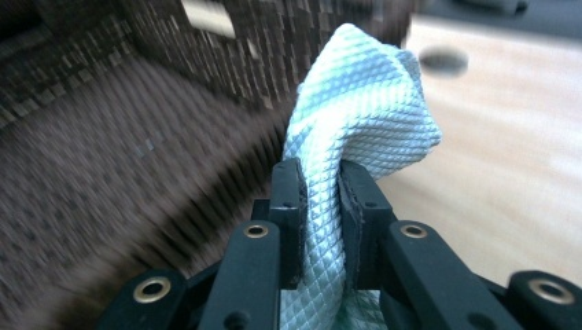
Prompt: Which is at a greater distance from the camera, the pale blue textured cloth at <357, 117> or the surface at <439, 153>?
Response: surface at <439, 153>

Prompt: Is it the case that the surface at <498, 18> lies farther from the camera than the surface at <563, 186>? Reply YES or NO.
Response: YES

Prompt: Please report the distance between the lens and the surface at <291, 289>. [cm] Leave out the unit.
Response: 7.9

Prompt: Which one is closer to the lens, the surface at <332, 242> or the surface at <413, 129>, in this image?
Response: surface at <332, 242>

Prompt: Work out how far the surface at <439, 153> is from the pale blue textured cloth at <357, 117>. [cm] Leave out the unit.
Response: 17.7

Prompt: Estimate the camera's range to the surface at <527, 28>. [cm] Leave out the unit.
Response: 139.5

